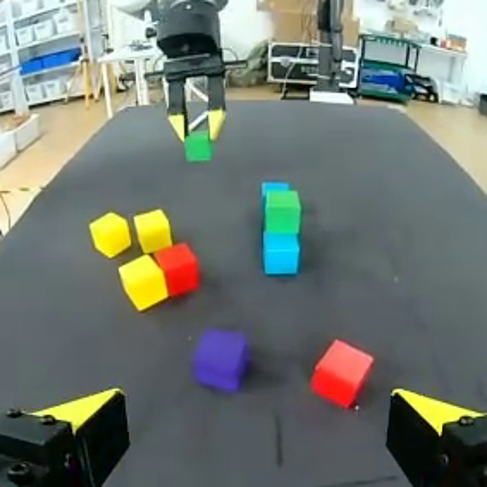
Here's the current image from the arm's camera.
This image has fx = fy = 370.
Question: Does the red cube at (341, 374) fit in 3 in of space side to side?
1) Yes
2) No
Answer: 1) Yes

